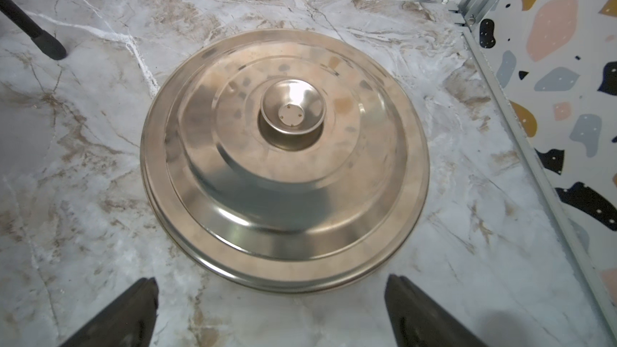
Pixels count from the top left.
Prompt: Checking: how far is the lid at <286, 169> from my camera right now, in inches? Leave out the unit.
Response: 7.9

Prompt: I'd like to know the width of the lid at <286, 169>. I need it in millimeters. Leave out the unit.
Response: 253

